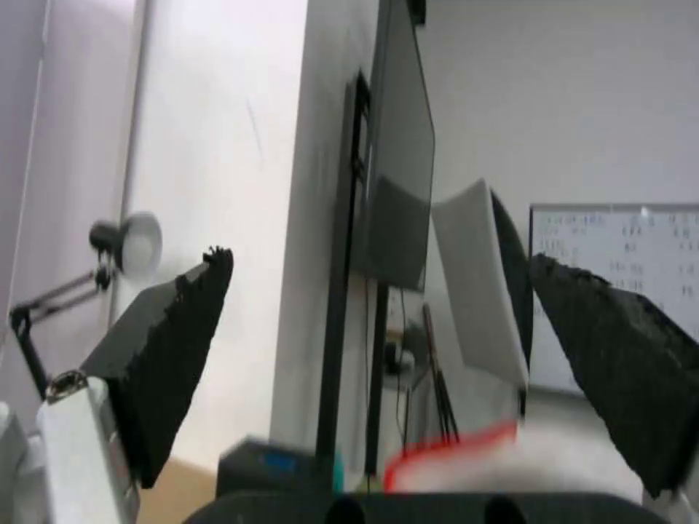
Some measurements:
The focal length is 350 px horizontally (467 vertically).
(1) Would the point at column 282, row 94 be more than 200 cm from the camera in this shot? Write 1 for yes and 0 for no.
Solution: 0
(2) What is the depth value of the point at column 380, row 120? Report lengths in centimeters. Number only.
Solution: 84.9
(3) Estimate the camera's range to the point at column 441, row 369. Report lengths in centimeters. Number only.
Solution: 291.3
(4) Looking at this photo, what's the depth of the point at column 60, row 33? Report lengths in centimeters. Number only.
Solution: 111.3
(5) Let me know the depth of the point at column 227, row 145. Report lengths in centimeters. Number only.
Solution: 92.6
(6) Is the point at column 138, row 278 or is the point at column 662, row 193 the farther one from the camera?
Solution: point at column 662, row 193
